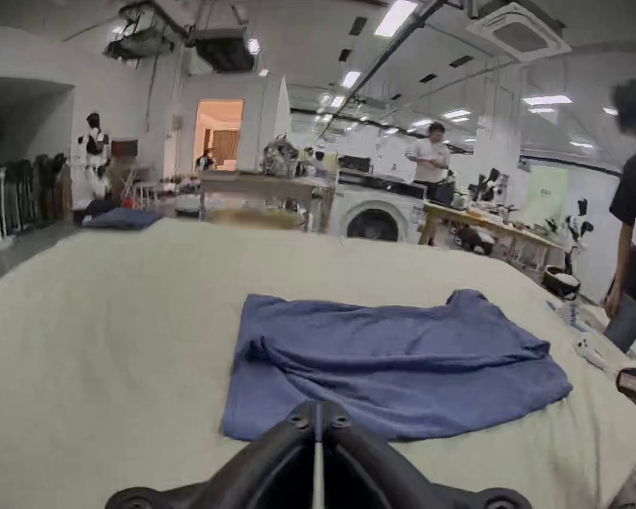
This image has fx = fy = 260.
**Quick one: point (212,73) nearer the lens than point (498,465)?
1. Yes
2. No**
2

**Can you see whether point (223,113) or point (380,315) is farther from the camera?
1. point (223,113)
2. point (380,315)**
1

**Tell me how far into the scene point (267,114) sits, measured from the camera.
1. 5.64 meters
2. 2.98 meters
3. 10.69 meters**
1

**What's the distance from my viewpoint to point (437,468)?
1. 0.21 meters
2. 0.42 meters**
1

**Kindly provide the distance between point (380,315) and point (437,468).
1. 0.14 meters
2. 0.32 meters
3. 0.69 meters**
2

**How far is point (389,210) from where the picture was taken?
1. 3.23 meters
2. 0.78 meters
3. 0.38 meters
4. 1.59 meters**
4

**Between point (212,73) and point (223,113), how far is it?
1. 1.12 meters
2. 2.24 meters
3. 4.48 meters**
1

